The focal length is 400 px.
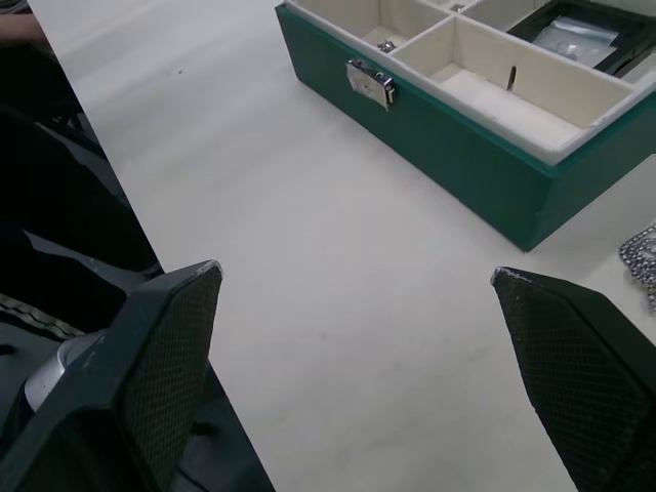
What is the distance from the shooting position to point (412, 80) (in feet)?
0.649

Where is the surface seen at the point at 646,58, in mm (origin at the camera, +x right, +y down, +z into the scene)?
(177, -103, 220)

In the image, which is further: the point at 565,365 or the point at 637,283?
the point at 637,283

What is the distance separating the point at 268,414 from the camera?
17.7cm

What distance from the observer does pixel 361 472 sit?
15.6cm

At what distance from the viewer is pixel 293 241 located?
8.78 inches

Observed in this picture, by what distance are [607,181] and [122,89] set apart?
37.5cm

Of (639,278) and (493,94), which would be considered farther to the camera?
(493,94)

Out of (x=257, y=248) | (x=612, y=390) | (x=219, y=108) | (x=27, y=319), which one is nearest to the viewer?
(x=612, y=390)

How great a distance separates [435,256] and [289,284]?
2.97 inches

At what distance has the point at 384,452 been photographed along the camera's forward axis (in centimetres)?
15.7

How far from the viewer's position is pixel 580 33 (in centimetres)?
23.9

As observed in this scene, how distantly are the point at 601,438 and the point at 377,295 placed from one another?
13.1cm

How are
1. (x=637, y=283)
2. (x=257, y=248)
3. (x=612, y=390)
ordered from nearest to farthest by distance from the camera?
1. (x=612, y=390)
2. (x=637, y=283)
3. (x=257, y=248)

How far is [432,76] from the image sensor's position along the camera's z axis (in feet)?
0.851

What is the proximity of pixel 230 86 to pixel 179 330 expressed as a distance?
0.940 ft

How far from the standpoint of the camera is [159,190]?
0.271m

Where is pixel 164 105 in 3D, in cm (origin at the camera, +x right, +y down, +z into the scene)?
(-13.4, -11.4, 32.6)

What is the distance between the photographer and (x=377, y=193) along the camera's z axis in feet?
0.751

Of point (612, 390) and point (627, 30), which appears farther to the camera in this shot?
point (627, 30)

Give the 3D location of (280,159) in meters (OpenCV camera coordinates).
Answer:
(-0.031, -0.055, 0.260)

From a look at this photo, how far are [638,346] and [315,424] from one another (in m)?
0.134

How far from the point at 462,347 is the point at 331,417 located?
0.063m
